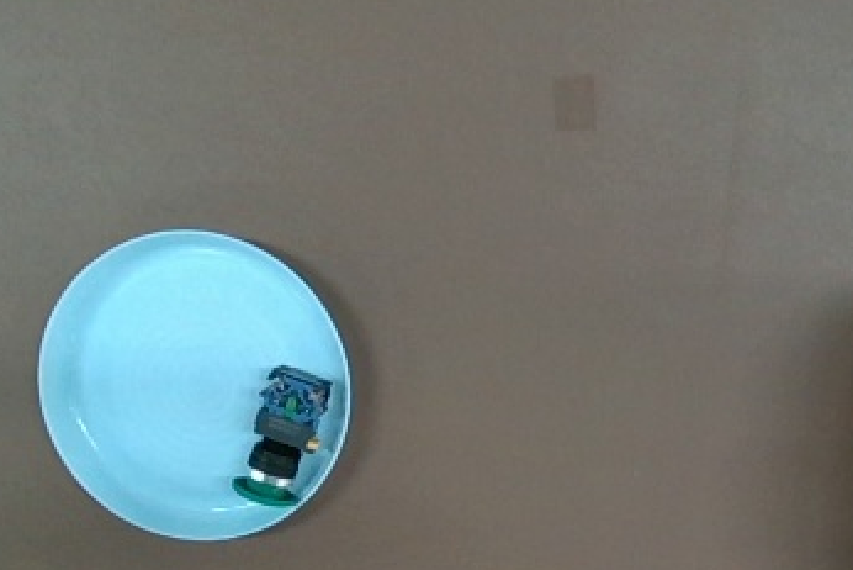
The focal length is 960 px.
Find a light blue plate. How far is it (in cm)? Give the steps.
Position in the image: (168, 331)
Edge pixels: (40, 384), (346, 384)
Size in the image = 346 - 40 = 306 px
True size: about 18.2 cm
Depth = focal length * true size / size in the image = 960 * 18.2 / 306 = 57.1 cm
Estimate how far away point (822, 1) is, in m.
0.536
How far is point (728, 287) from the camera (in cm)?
56.6
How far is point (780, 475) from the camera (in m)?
0.585
